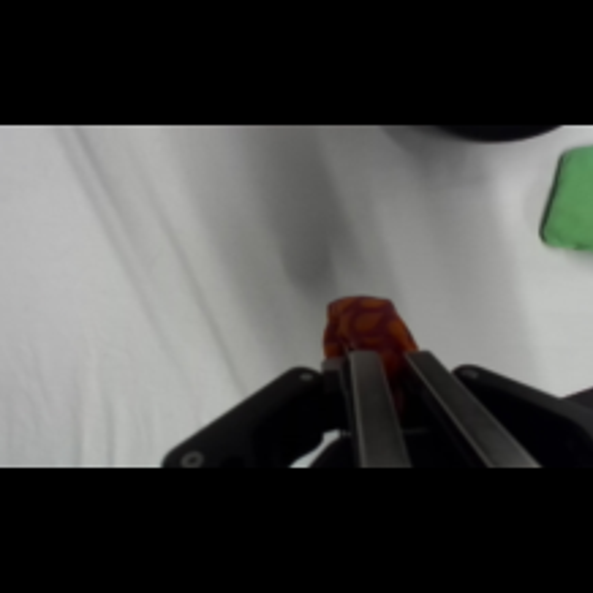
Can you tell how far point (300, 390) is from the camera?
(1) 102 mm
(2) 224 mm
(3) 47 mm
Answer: 1
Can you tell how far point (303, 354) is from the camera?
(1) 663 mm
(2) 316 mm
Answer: 2
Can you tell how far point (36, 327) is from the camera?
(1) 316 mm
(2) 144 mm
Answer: 1
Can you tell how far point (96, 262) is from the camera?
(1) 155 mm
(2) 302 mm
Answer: 2
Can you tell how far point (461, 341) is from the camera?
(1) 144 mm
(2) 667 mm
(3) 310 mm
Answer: 3
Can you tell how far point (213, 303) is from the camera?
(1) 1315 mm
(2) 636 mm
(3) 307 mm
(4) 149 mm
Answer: 3
